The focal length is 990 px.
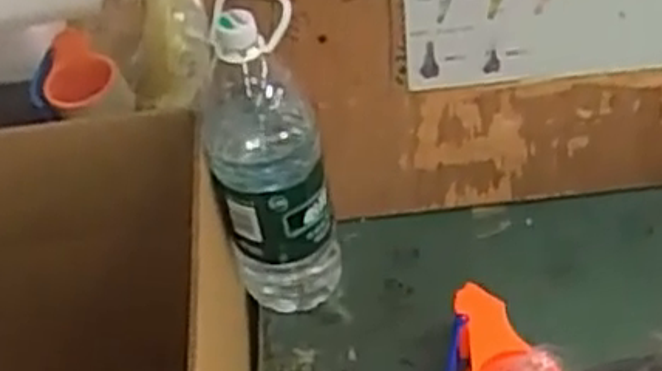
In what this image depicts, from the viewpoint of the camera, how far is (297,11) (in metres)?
0.829

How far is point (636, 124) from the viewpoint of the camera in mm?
926

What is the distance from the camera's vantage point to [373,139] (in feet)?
3.111

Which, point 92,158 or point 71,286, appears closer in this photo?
point 92,158

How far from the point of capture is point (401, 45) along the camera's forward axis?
866mm

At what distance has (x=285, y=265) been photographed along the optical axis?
92.1 cm

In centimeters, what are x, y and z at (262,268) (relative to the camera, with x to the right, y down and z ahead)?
(-6.4, 7.7, 92.8)

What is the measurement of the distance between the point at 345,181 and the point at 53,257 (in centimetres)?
29.4

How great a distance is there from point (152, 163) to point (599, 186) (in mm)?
443

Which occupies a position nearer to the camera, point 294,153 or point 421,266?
point 294,153

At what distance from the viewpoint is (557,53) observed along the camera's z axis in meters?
0.869

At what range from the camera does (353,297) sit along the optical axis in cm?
98.8

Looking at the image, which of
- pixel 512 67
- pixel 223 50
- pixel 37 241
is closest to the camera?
pixel 223 50

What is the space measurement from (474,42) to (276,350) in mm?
345

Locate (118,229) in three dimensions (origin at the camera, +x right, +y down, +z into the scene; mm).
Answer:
(-199, 42, 942)

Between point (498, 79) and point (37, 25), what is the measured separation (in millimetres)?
473

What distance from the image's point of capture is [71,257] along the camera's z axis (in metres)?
0.975

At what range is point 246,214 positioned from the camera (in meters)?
0.862

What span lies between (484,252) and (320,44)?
285 millimetres

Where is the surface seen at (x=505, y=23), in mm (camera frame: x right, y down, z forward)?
(148, -137, 842)

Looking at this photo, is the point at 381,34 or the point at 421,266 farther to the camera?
the point at 421,266

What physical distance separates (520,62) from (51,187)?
1.433 feet

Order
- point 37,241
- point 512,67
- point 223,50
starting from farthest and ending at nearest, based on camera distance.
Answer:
point 37,241, point 512,67, point 223,50
